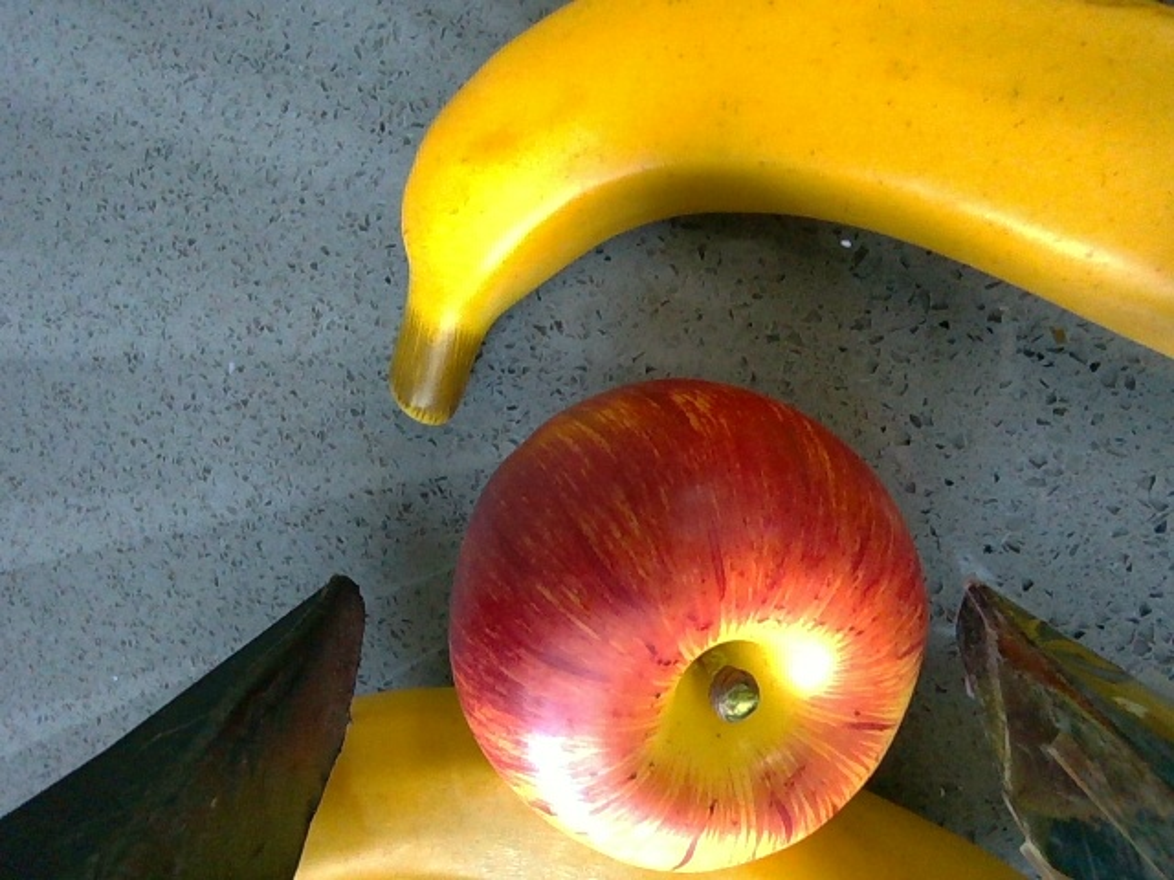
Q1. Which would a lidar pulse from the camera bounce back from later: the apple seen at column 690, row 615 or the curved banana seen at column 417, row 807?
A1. the curved banana

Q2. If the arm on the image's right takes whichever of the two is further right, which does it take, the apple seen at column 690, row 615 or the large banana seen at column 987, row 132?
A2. the large banana

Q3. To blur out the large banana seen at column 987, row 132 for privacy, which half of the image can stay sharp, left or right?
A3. left

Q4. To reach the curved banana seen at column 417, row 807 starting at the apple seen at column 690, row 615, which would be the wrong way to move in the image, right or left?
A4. right

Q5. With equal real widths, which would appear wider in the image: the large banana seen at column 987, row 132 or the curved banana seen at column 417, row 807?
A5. the large banana

